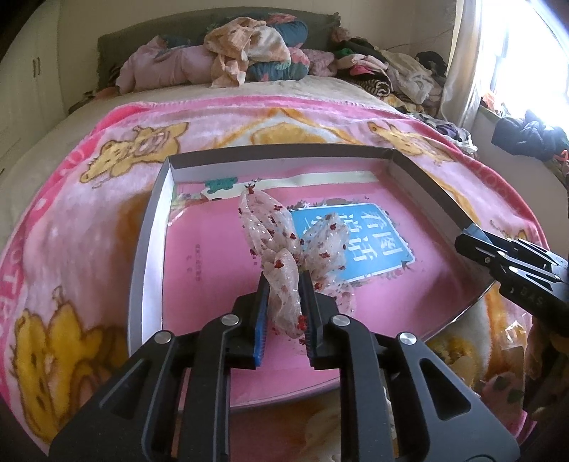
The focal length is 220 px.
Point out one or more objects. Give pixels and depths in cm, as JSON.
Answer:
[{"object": "shallow grey box", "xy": [149, 227], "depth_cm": 14.0}]

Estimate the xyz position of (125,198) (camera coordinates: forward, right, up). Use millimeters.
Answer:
(202, -183, 32)

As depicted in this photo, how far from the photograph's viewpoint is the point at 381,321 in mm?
136

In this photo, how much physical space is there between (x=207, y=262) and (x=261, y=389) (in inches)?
3.91

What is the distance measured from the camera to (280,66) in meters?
0.84

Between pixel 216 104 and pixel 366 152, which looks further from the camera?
pixel 216 104

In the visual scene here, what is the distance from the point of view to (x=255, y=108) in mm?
428

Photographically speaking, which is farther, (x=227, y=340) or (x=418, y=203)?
(x=418, y=203)

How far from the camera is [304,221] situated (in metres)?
0.20

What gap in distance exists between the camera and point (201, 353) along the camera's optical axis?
0.06 meters

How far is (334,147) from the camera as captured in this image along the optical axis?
258 millimetres

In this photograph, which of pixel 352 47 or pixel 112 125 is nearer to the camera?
pixel 112 125

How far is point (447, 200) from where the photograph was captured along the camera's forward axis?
20.5 cm

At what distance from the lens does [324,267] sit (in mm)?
134

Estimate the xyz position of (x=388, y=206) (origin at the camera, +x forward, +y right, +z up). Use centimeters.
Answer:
(23.1, 12.0, 2.2)

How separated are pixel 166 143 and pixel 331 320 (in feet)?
1.16

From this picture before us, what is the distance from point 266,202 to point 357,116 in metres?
0.49

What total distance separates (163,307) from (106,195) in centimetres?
18.3
